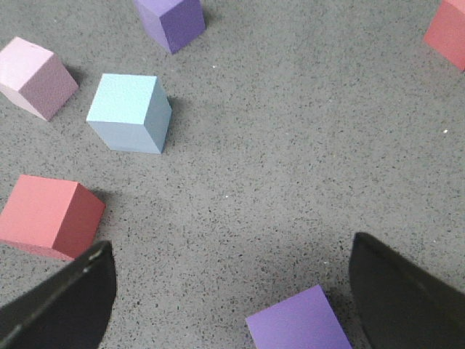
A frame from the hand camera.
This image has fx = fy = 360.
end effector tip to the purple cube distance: 16.7 centimetres.
